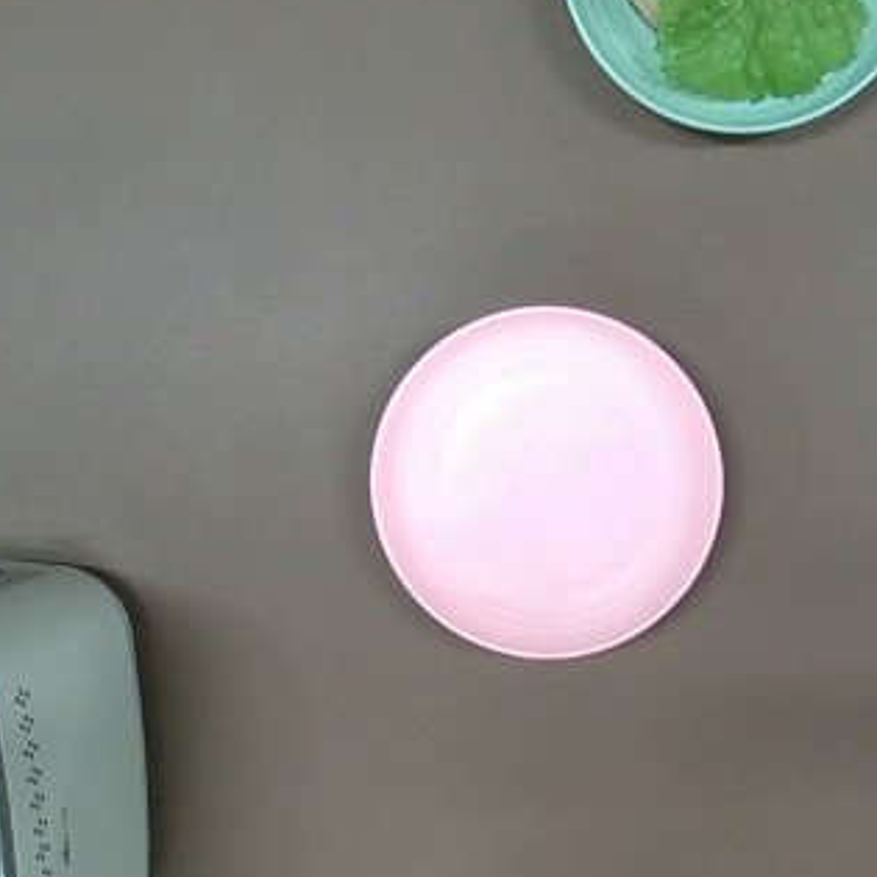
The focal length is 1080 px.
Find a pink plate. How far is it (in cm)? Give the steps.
Location: (549, 480)
Opposite edges: (423, 358), (671, 606)
Span in pixels = √((671 - 423)² + (606 - 358)²) = 351 px
True span ≈ 19.9 cm
Distance from the camera = focal length × true span / span in pixels = 1080 × 19.9 / 351 = 61.2 cm
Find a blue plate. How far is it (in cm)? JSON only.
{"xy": [622, 43], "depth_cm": 58.2}
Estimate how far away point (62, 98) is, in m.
0.606
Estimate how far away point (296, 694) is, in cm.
66.5
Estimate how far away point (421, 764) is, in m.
0.671
